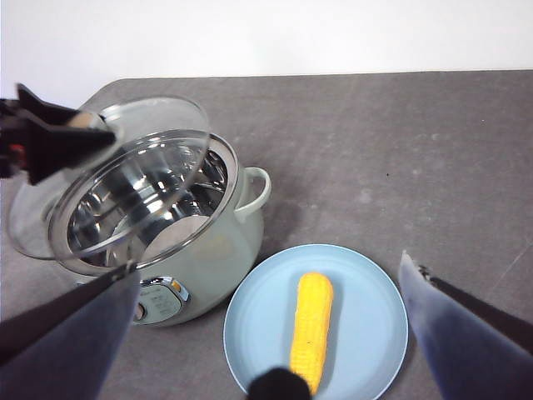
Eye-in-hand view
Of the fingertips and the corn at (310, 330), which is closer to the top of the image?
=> the fingertips
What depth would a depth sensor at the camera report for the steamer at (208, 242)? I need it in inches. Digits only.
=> 15.6
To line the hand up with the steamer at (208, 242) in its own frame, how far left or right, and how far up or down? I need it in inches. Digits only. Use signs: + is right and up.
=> [-2.7, -4.5]
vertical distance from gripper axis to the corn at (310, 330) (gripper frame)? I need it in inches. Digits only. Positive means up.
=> -7.6
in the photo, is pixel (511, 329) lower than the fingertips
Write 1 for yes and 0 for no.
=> 1
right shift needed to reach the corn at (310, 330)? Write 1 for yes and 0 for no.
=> 1
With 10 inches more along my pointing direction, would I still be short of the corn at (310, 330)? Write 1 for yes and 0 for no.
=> 0
